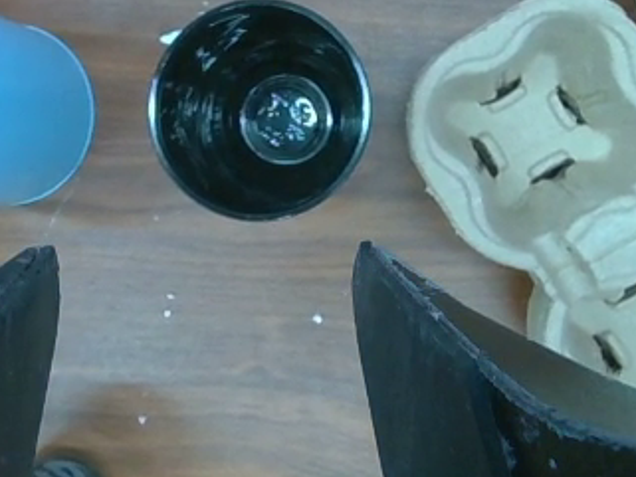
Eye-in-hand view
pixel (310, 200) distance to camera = 310 mm
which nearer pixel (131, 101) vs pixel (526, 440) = pixel (526, 440)
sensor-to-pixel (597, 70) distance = 349 mm
